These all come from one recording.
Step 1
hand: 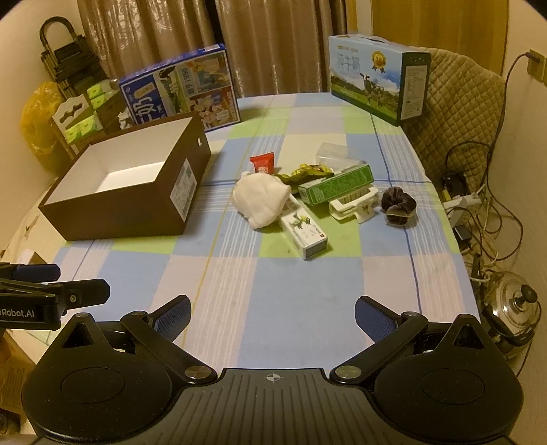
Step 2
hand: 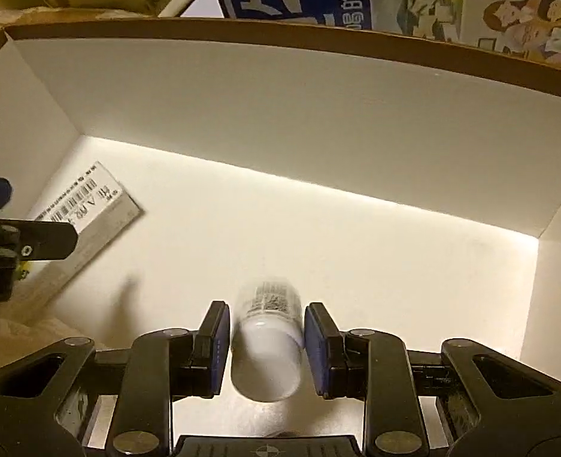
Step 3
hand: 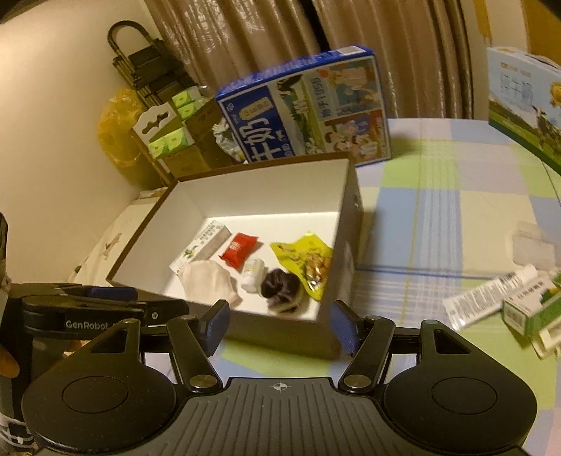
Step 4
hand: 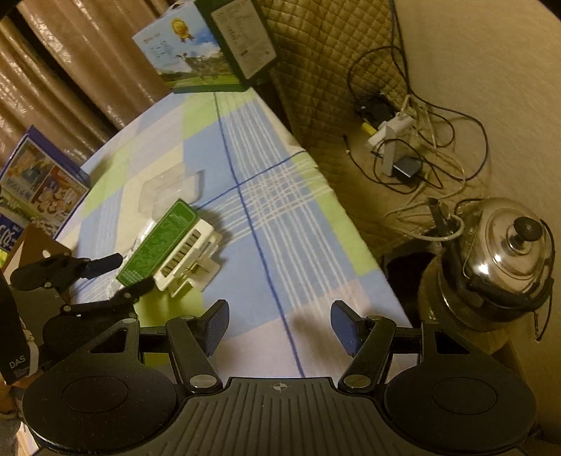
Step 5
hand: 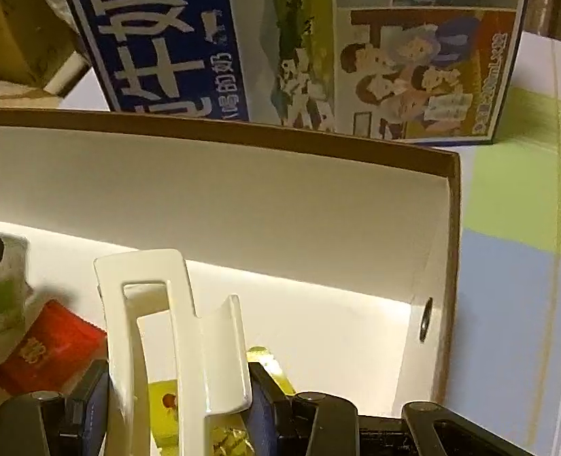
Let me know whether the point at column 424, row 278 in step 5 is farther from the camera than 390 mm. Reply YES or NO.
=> NO.
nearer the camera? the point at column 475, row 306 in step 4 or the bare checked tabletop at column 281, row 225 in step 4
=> The bare checked tabletop at column 281, row 225 in step 4.
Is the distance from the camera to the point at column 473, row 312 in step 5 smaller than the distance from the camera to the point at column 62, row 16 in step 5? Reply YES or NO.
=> YES.
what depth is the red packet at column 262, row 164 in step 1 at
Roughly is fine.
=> 464 mm.
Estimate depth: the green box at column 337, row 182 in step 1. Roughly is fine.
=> 377 mm.
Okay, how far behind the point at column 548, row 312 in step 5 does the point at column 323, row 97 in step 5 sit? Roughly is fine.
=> 46 mm.
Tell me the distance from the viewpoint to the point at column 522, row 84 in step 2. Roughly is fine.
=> 141 mm.
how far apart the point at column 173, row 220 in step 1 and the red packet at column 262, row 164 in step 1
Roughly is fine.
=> 193 mm.
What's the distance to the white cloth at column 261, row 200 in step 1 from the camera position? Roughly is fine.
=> 371 mm.
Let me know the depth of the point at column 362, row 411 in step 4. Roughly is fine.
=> 46 mm.
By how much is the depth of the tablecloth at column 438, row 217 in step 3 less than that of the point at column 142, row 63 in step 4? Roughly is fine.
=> 709 mm.
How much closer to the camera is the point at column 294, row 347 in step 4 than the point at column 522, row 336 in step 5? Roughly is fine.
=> 64 mm.
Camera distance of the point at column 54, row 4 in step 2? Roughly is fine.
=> 1045 mm.
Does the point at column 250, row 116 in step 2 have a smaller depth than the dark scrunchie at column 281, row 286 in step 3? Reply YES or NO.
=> YES.
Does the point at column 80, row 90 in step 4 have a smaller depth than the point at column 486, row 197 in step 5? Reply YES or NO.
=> NO.
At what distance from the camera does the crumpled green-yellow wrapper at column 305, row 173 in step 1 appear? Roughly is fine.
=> 416 mm.
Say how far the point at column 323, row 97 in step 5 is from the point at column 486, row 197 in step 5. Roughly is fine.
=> 132 mm.
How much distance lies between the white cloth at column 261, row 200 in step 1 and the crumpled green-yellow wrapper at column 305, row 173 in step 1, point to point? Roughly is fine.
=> 99 mm.
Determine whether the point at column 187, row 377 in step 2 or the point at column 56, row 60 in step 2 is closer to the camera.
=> The point at column 187, row 377 in step 2.
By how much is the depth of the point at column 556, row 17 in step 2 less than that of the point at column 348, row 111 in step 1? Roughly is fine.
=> 403 mm.
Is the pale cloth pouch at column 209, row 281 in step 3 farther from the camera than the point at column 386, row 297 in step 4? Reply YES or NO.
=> YES.
